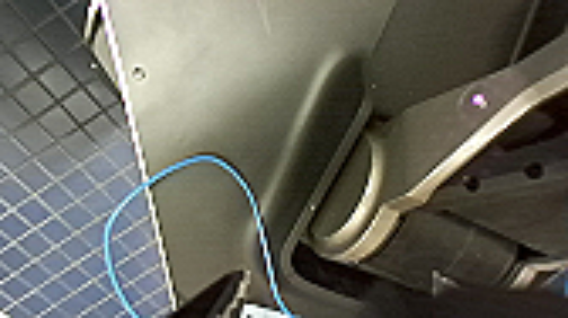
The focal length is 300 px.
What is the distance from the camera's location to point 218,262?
0.296m

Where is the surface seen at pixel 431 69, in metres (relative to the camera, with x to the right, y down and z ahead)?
(0.169, -0.109, 0.338)

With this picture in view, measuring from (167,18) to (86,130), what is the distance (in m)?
0.401

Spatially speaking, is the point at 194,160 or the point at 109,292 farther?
the point at 109,292

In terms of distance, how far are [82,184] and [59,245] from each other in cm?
14.4

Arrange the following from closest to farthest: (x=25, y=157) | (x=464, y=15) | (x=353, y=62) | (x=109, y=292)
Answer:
(x=353, y=62) < (x=464, y=15) < (x=25, y=157) < (x=109, y=292)

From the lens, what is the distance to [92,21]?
0.789ft

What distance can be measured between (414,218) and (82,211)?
2.005 ft

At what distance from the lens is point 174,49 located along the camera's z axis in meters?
0.251

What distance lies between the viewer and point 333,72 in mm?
283

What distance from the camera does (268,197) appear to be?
0.961 ft

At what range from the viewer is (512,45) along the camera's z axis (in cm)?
36.1

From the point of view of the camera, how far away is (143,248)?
633mm

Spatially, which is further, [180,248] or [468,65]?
[468,65]

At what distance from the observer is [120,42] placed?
0.239 meters

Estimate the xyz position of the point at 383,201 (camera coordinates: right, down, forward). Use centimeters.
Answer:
(7.3, 2.4, 21.3)

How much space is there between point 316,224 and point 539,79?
0.603ft

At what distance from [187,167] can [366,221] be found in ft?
0.522

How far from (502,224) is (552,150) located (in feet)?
0.226

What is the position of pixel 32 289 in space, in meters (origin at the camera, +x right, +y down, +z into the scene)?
(-0.515, 0.255, 0.625)

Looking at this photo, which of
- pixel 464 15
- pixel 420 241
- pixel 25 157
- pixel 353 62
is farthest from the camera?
pixel 25 157

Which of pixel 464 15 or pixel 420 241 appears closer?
pixel 420 241

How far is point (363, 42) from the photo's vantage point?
0.287 metres
